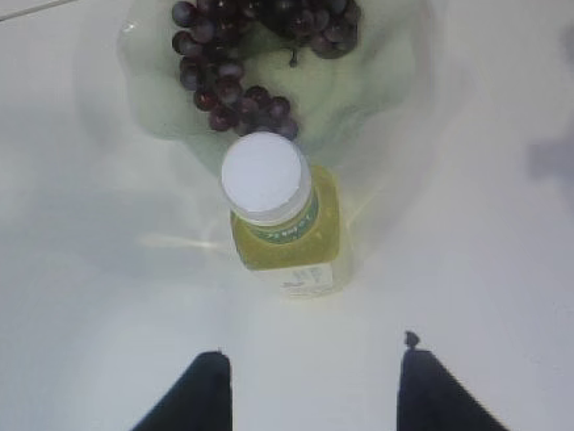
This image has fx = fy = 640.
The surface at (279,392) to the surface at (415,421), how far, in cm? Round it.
37
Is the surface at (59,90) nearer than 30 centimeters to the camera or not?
no
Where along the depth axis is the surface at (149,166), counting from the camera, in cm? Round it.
52
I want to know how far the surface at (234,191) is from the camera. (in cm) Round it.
29
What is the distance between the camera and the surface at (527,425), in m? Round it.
0.43
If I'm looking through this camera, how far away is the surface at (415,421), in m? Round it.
0.10
